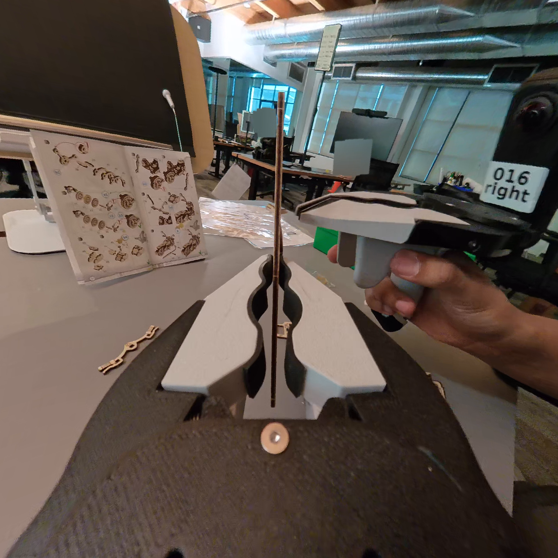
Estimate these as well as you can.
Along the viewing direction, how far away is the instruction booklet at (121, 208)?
30.2 centimeters, roughly.
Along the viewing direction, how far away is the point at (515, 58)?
387.1 centimeters, roughly.
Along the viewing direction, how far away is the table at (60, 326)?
22.7 centimeters, roughly.
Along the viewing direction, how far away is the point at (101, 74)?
29.4 centimeters, roughly.
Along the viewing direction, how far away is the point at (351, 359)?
7.2 centimeters, roughly.
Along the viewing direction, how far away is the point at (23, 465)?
14.0 centimeters, roughly.
